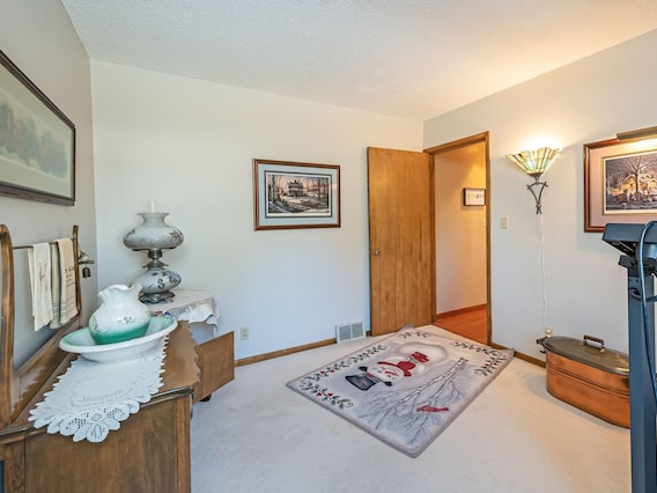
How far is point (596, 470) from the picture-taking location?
1654 mm

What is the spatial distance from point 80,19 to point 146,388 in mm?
2155

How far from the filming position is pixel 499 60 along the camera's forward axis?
8.16 ft

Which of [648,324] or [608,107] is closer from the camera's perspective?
[648,324]

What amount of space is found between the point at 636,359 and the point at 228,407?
2.22 m

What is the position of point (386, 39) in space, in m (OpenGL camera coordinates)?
(0.38, 1.33, -2.18)

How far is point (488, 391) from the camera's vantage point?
245cm

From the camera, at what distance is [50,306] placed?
1.26 m

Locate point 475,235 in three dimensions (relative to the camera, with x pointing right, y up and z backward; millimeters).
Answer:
(2044, 151, -4663)

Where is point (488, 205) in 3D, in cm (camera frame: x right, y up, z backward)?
(155, 40, -326)

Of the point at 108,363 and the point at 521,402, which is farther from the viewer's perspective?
the point at 521,402

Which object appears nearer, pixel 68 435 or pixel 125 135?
pixel 68 435

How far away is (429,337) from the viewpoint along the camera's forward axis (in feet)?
11.7

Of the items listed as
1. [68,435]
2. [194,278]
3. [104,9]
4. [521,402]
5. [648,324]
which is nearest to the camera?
[68,435]

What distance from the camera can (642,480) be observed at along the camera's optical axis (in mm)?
1192

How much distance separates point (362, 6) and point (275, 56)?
0.79 meters

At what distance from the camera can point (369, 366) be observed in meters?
2.88

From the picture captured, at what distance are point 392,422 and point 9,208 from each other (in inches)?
83.7

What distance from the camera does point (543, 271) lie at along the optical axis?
111 inches

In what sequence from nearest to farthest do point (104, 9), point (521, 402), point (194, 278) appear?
point (104, 9)
point (521, 402)
point (194, 278)

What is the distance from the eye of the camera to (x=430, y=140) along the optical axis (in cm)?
389

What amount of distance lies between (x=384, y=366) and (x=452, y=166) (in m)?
2.81

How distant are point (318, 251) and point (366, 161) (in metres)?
1.11
